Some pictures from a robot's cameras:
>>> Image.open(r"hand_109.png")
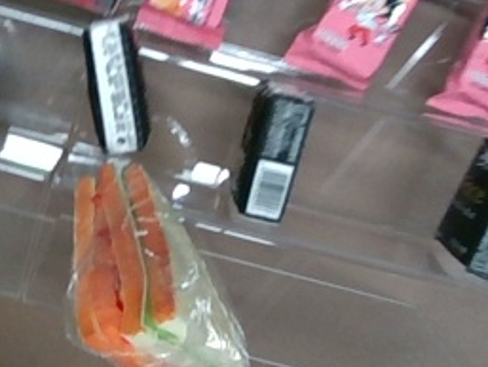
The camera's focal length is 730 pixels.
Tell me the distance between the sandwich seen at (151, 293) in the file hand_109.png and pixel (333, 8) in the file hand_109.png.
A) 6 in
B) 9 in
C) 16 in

B

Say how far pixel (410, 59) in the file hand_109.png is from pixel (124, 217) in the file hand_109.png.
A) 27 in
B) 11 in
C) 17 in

B

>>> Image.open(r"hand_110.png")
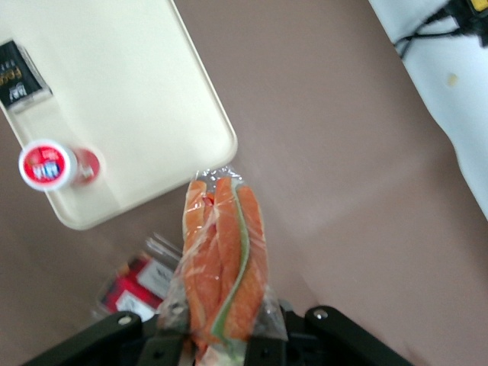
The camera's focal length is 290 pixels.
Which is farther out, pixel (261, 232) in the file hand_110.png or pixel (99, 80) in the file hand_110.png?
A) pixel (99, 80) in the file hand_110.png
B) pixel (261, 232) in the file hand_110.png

A

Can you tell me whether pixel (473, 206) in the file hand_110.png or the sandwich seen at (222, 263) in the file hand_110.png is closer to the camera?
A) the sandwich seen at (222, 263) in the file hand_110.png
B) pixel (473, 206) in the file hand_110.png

A

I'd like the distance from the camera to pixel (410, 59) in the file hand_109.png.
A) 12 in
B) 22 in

B

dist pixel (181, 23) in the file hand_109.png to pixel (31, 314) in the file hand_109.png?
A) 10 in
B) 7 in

A

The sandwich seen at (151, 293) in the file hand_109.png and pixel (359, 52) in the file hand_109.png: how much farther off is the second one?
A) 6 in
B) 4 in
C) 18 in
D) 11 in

A

